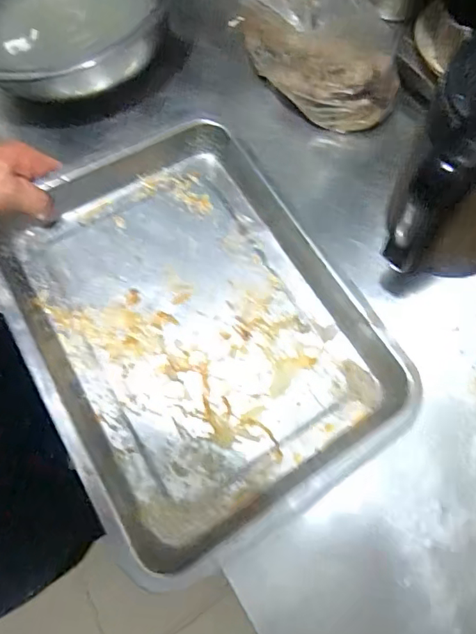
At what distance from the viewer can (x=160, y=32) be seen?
28.60 inches

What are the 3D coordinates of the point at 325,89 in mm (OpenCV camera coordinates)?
(107, -276, 577)

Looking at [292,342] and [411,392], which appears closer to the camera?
[411,392]

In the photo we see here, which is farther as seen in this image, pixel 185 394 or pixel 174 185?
pixel 174 185

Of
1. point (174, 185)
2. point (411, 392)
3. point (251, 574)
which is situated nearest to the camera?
point (411, 392)

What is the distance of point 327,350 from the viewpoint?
0.521 metres

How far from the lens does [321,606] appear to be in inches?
19.65

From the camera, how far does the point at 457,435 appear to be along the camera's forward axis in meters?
0.521

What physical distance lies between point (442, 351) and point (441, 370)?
2.1 cm

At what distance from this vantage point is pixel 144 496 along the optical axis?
0.468m

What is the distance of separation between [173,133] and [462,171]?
0.325 m

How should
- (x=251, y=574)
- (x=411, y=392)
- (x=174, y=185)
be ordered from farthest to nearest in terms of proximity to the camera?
(x=174, y=185)
(x=251, y=574)
(x=411, y=392)

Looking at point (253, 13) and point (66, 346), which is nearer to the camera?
point (66, 346)

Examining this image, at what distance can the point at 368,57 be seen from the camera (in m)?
0.545

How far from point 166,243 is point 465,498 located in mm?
395

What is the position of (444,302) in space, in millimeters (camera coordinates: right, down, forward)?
(232, -17, 558)

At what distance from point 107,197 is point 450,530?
0.485 m

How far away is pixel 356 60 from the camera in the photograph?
21.34 inches

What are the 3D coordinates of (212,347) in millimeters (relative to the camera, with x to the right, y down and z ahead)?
(-25, 28, 516)

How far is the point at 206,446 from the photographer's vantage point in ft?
1.591

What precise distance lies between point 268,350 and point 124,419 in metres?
0.150

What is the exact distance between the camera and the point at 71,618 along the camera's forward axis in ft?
4.170

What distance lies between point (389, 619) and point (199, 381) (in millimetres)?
269
